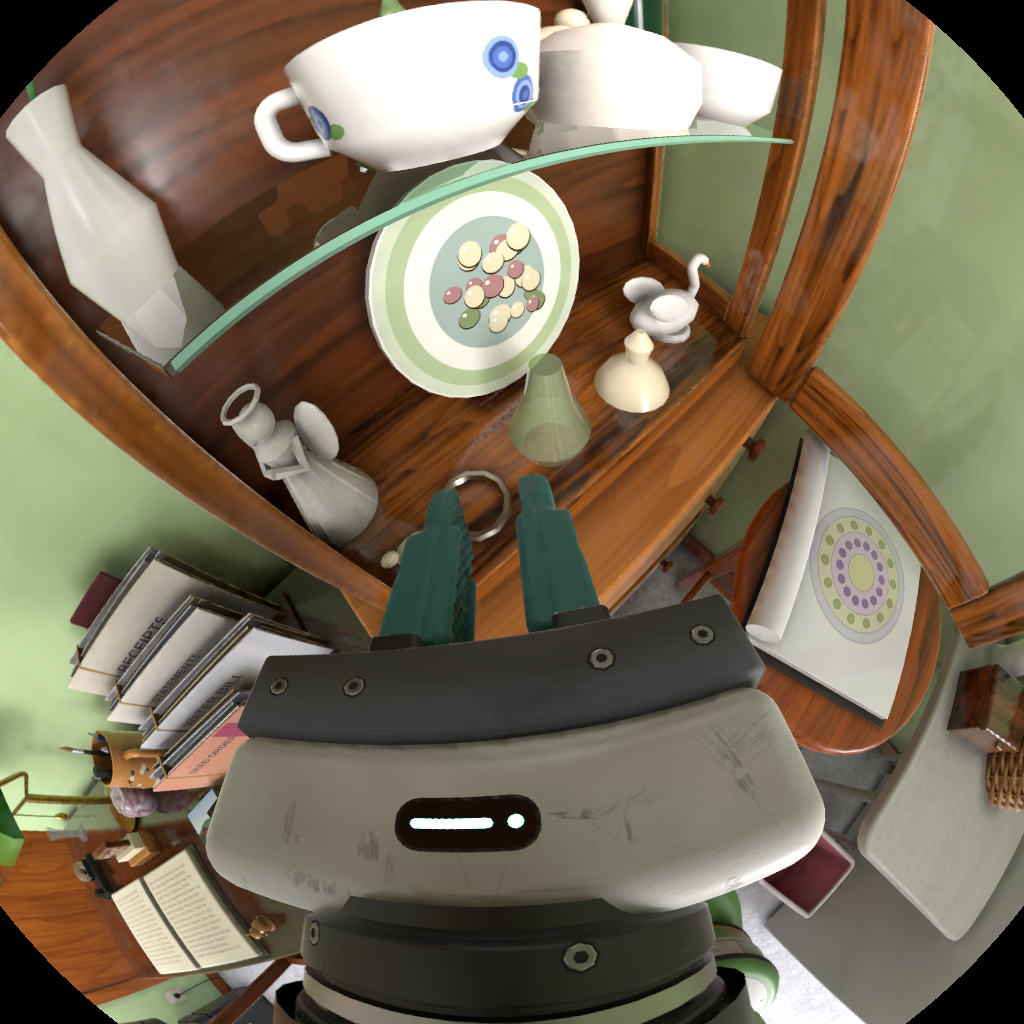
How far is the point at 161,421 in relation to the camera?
71 millimetres

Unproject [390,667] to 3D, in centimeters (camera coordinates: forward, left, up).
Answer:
(6.4, 2.2, -2.8)

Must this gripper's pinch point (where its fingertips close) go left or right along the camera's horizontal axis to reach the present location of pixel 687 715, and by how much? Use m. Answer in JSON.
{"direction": "right", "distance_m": 0.032}

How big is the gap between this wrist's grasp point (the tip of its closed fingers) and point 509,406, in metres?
0.247

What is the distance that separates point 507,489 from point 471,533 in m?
0.049

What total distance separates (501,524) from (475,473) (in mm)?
54

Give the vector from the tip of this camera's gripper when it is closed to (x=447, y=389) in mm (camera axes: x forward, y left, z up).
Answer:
(174, 50, 108)

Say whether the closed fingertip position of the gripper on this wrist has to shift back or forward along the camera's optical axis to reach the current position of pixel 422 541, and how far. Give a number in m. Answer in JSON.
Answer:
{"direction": "back", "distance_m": 0.037}

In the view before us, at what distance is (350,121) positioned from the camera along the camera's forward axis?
0.075m

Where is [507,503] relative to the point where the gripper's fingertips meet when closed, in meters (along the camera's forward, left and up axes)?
(0.169, -0.003, 0.008)

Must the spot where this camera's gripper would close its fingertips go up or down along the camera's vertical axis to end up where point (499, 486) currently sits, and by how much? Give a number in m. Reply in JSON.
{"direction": "up", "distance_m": 0.022}

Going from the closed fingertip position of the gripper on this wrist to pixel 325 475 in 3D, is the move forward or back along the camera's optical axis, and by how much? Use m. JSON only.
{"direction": "forward", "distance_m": 0.138}

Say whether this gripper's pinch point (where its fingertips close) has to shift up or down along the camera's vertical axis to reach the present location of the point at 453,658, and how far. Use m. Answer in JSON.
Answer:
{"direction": "down", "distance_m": 0.025}

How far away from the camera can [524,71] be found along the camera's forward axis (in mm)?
71

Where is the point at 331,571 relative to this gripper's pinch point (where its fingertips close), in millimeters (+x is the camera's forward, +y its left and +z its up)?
(11, 76, -27)

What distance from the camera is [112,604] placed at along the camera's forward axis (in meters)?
0.228

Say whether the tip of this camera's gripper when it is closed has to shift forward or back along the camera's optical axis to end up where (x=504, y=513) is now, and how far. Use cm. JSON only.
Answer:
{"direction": "forward", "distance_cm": 16.5}

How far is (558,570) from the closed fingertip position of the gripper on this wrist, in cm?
6.4

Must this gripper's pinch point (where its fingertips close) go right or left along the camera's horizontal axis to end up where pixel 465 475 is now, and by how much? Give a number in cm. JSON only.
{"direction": "left", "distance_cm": 3.4}
